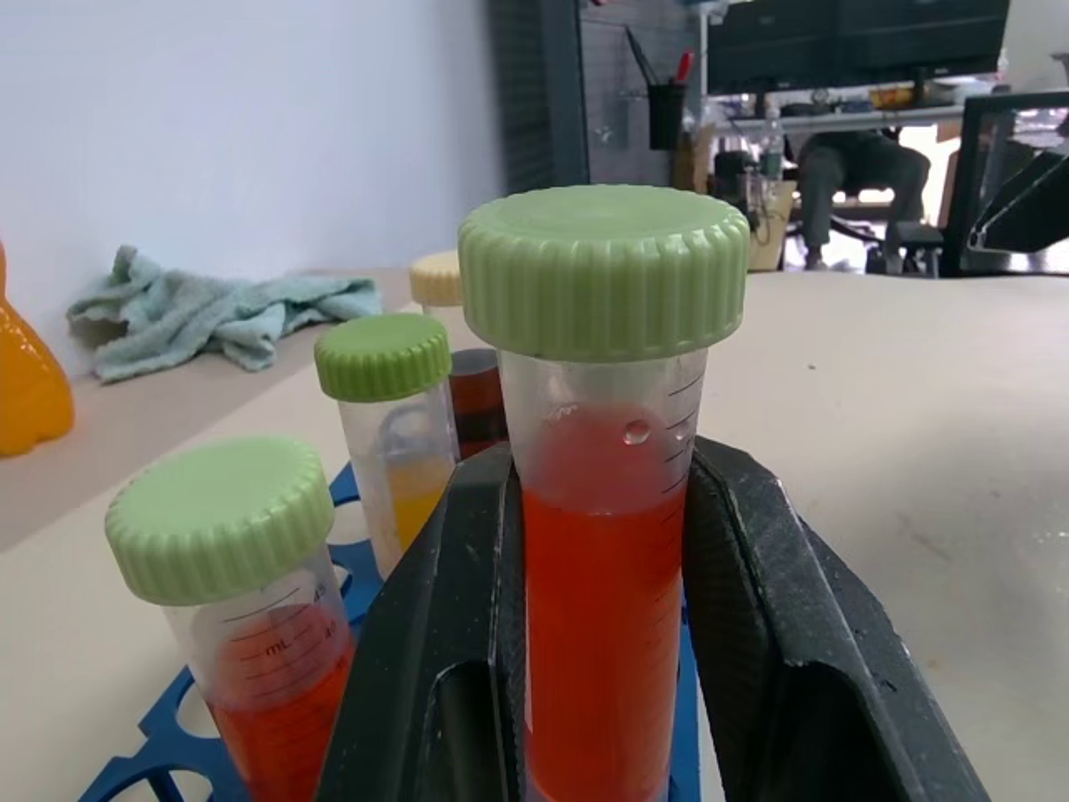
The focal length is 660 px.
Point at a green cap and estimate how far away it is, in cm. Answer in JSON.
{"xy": [577, 274], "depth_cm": 6.3}
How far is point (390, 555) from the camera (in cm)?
18.9
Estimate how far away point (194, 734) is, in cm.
15.9
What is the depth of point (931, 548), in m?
0.249
